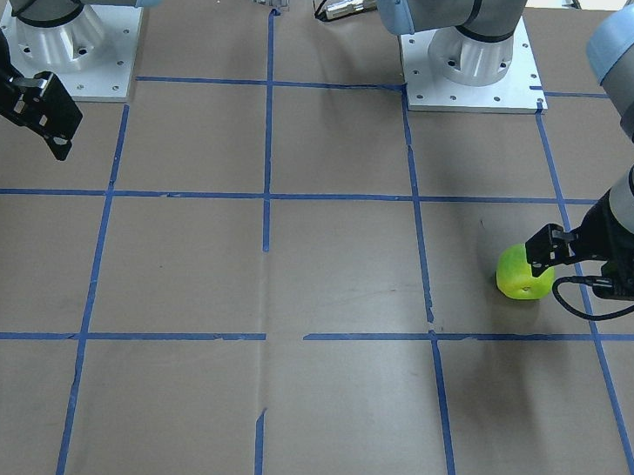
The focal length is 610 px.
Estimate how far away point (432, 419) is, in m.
0.804
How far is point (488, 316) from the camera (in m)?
0.886
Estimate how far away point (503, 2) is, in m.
0.960
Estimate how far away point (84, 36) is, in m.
1.044
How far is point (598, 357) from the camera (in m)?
0.861
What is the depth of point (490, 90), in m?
1.089
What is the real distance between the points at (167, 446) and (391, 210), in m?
0.479
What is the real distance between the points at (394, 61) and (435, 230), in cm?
36.8
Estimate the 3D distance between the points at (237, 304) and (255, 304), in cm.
2.6
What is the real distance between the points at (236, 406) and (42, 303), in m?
0.318
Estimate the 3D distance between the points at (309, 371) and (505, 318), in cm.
29.6
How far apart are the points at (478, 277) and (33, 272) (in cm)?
65.7
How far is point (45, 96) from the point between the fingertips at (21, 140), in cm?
11.8
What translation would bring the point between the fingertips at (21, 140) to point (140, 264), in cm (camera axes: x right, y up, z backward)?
3.0, -13.0, -30.6
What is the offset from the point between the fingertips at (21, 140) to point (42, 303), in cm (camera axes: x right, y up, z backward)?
-9.8, -18.5, -26.6
